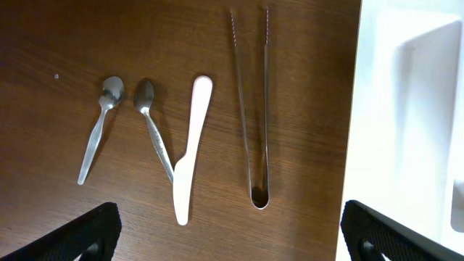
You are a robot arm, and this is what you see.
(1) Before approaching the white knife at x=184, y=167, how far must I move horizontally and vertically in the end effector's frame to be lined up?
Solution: left by 56 mm / down by 88 mm
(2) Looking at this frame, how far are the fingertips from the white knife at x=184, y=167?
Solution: 190 mm
